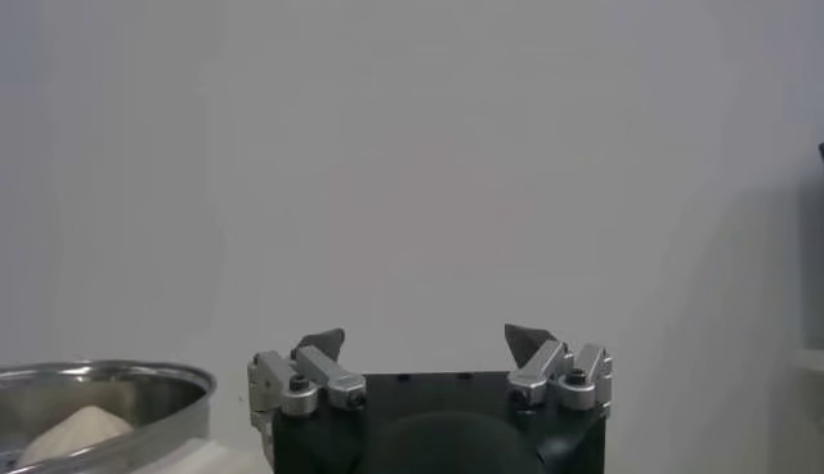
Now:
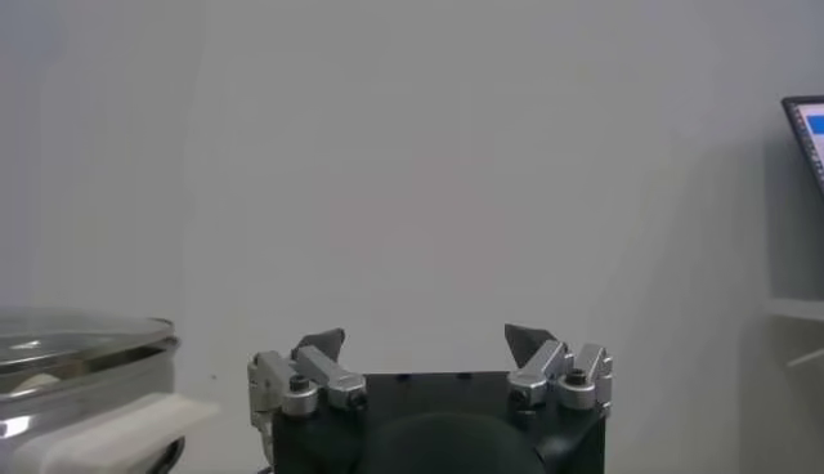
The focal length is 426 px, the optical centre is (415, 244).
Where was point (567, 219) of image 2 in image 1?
[591, 261]
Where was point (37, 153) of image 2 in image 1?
[87, 178]
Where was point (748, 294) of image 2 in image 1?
[778, 344]
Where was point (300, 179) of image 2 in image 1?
[330, 212]
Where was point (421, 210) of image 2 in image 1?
[446, 247]
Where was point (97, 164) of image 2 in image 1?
[140, 190]
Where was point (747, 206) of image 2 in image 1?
[778, 255]
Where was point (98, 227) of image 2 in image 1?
[138, 249]
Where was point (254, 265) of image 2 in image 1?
[282, 293]
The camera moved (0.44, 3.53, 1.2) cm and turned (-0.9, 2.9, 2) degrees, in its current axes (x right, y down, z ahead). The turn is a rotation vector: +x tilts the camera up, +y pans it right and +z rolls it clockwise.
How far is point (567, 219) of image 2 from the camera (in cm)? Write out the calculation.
Same point in image 1: (591, 261)
Lens distortion: small
Without the rotation = (591, 261) rotated by (0.9, -2.9, -2) degrees = (567, 248)
Shift in y = 248 - 219 = 29 px
Pixels from centre = 248 - 244 = 4 px
Depth = (focal length · move down - pixels from centre · move ahead) / shift = (426 · 3.53 - 4 · 1.2) / 29 = (1503.78 - 4.8) / 29 = 1498.98 / 29 = 51.7 cm
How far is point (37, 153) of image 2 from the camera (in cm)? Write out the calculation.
Same point in image 1: (87, 178)
Lens distortion: small
Without the rotation = (87, 178) rotated by (0.9, -2.9, -2) degrees = (48, 181)
Shift in y = 181 - 153 = 28 px
Pixels from centre = 181 - 244 = -63 px
Depth = (focal length · move down - pixels from centre · move ahead) / shift = (426 · 3.53 - (-63) · 1.2) / 28 = (1503.78 - (-75.6)) / 28 = 1579.38 / 28 = 56.4 cm
